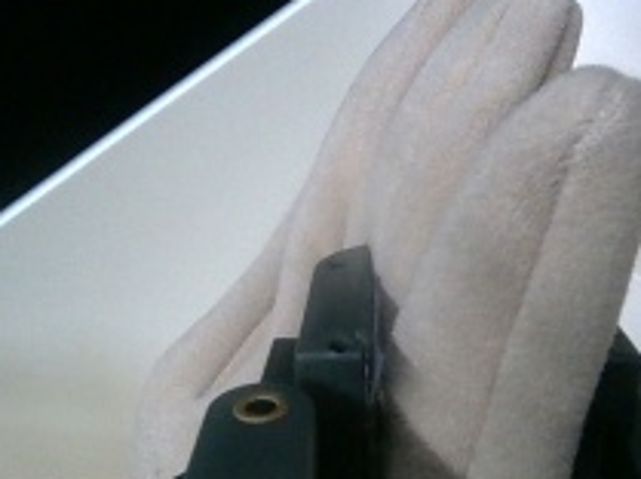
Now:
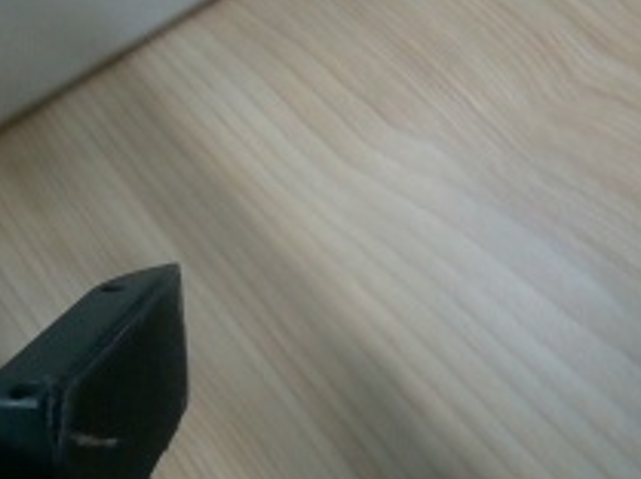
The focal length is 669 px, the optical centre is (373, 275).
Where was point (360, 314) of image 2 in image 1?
out of view
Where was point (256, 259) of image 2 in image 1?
out of view
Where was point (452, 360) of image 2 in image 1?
out of view
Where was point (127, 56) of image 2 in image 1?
out of view
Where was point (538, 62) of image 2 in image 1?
out of view
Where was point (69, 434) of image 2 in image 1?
on the gripper
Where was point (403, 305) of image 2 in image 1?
out of view
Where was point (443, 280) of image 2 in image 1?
out of view
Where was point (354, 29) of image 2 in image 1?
out of view
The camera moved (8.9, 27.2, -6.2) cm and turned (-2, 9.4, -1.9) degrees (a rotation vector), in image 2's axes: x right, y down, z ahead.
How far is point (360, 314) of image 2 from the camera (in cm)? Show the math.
In image 1: out of view, so can't triangulate
Depth: about 17.4 cm
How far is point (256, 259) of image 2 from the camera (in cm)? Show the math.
In image 1: out of view, so can't triangulate
Depth: about 18.7 cm
